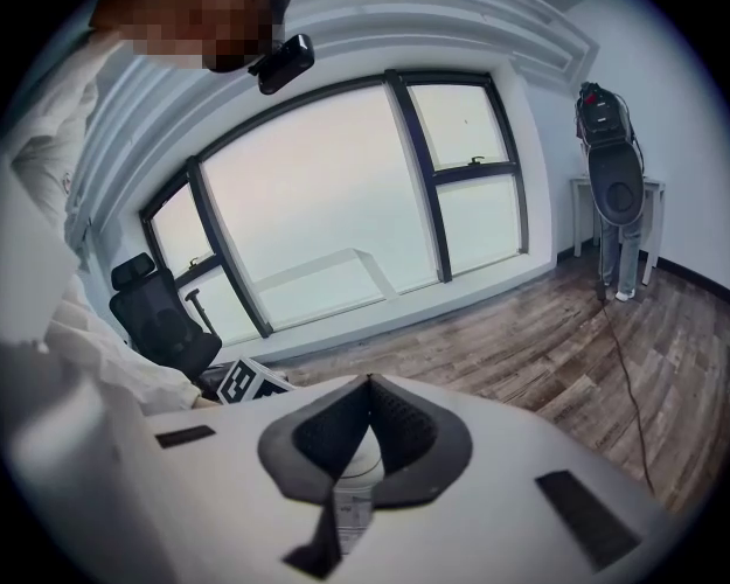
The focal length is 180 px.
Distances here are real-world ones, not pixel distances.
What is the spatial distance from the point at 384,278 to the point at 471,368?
35.08 inches

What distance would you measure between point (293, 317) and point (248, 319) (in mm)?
467

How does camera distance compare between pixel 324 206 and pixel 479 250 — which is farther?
pixel 479 250

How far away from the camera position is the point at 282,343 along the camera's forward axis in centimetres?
131.8

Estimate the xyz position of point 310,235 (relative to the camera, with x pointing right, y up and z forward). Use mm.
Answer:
(-421, 432, 1275)

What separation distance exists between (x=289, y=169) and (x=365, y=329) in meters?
1.29

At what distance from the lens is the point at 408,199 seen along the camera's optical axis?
120.2cm

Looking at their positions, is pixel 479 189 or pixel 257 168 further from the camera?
pixel 479 189

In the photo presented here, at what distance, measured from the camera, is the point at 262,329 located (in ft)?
4.82

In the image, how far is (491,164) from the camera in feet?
3.39

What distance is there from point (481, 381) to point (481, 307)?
1.920ft

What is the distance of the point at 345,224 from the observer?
125.8 cm

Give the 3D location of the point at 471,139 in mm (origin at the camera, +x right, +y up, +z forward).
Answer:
(835, 1200, 981)

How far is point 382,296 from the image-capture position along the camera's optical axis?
1457 mm

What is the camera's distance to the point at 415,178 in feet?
3.71

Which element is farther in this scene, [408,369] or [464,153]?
[464,153]

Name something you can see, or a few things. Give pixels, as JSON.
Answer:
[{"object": "windows", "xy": [333, 194]}]

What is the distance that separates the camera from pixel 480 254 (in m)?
1.38
